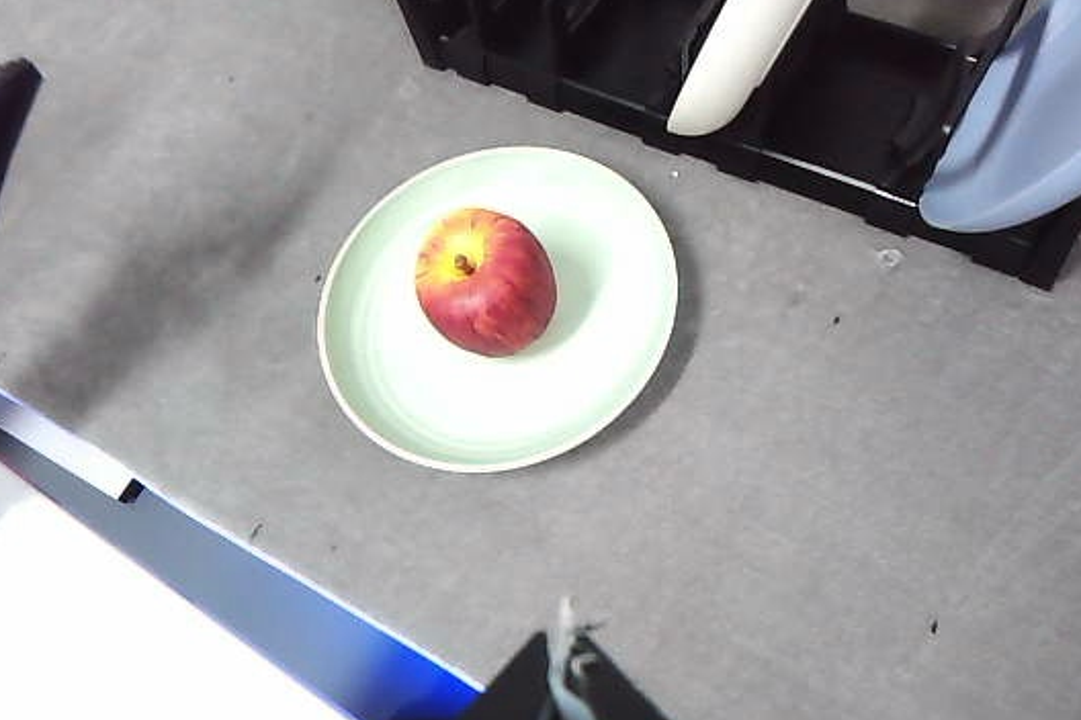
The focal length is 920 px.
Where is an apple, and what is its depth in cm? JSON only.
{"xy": [486, 281], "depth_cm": 45.3}
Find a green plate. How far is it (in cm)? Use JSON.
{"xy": [445, 408], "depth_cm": 50.4}
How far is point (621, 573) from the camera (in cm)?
45.8
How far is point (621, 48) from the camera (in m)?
0.567
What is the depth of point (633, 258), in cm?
50.9
